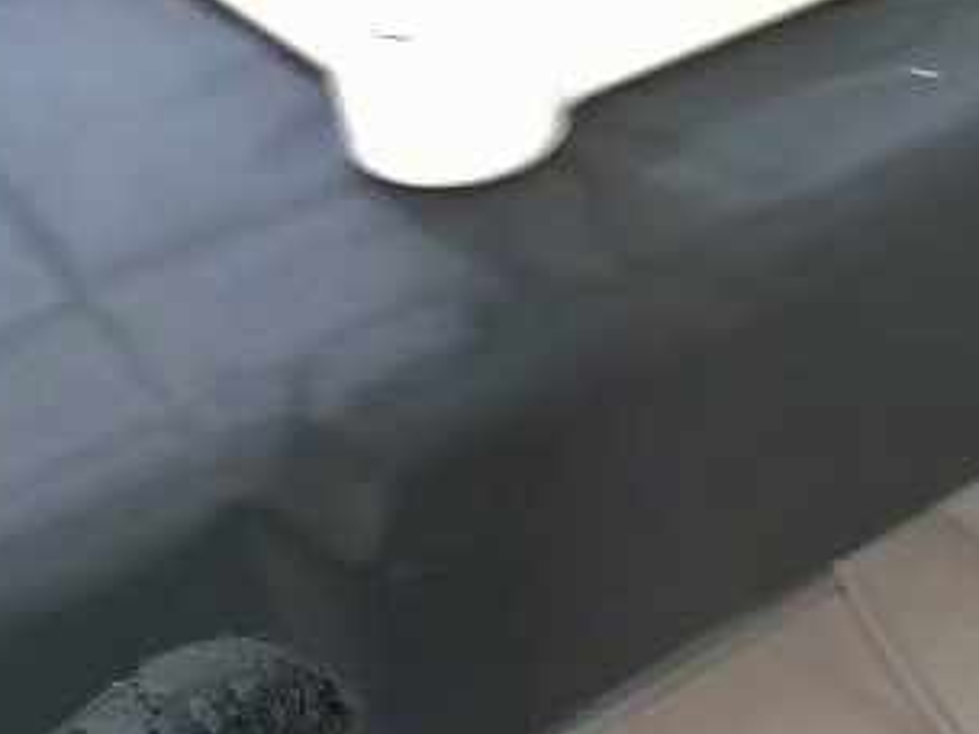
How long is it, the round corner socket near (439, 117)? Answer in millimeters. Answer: roughly 57 millimeters
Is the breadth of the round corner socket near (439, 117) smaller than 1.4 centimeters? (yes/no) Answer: no
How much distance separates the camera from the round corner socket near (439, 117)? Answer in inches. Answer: roughly 12.4 inches
